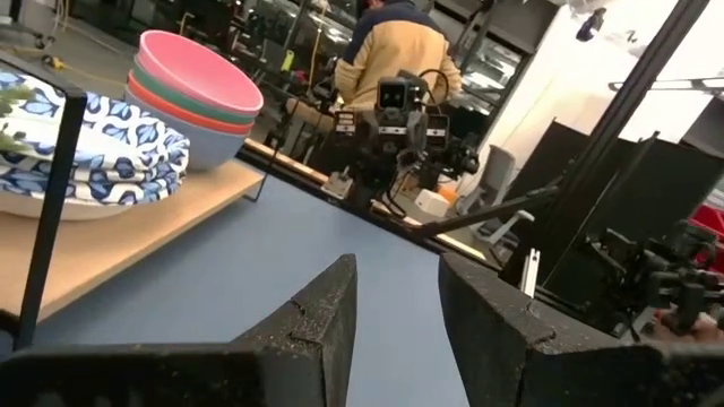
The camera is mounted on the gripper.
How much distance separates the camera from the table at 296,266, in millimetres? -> The table at 296,266 sits about 489 millimetres away.
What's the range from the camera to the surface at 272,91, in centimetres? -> Approximately 417.4 centimetres.
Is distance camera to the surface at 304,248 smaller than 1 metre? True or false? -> True
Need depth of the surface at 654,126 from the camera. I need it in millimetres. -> Close to 3867 millimetres.
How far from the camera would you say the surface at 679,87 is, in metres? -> Maybe 3.749 metres.
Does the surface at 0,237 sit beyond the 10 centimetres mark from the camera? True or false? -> True
